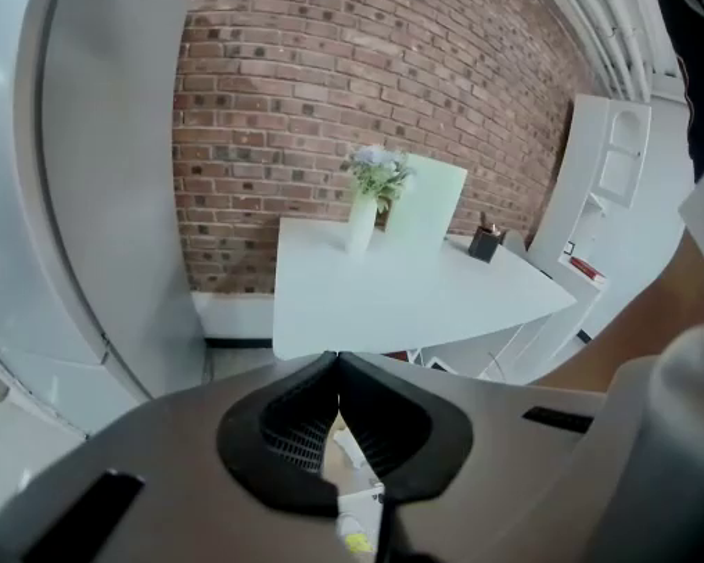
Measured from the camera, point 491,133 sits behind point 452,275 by thirteen centimetres.
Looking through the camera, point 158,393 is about forty-one centimetres away.
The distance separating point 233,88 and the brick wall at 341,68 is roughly thirty-seven centimetres.
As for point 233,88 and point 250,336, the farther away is point 250,336.
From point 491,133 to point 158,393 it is one hundred sixty-four centimetres.
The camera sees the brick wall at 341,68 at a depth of forty-nine centimetres.
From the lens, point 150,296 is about forty-two centimetres away.
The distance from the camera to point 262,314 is one hundred centimetres.
